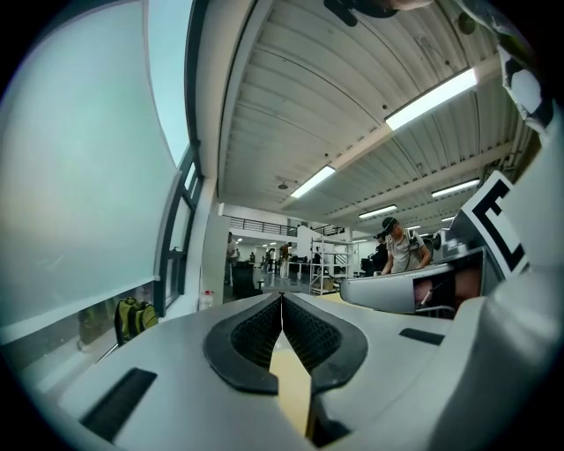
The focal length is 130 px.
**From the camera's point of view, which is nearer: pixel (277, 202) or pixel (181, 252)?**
pixel (181, 252)

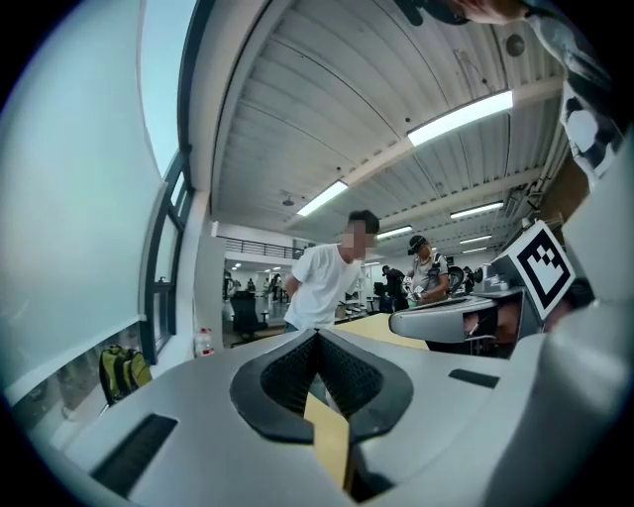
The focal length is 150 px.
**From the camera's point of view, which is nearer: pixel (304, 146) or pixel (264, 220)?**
pixel (304, 146)

